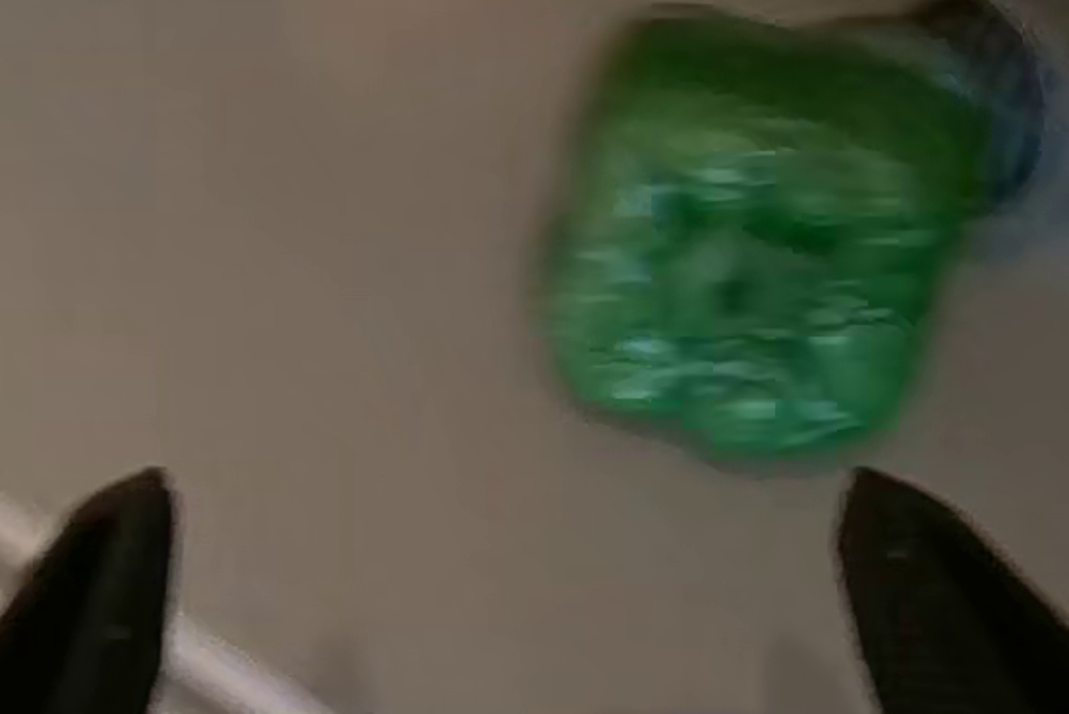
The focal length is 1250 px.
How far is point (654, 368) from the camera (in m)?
0.226
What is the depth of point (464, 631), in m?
0.212
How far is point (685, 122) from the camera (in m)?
0.214
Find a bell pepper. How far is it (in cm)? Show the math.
Pixel: (752, 237)
Endpoints: (703, 460), (819, 28)
Size in the image = √((819 − 703)² + (460 − 28)²) = 447 px
Real size ≈ 7.9 cm
Distance from the camera = focal length × real size ÷ size in the image = 1250 × 7.9 ÷ 447 = 22.1 cm
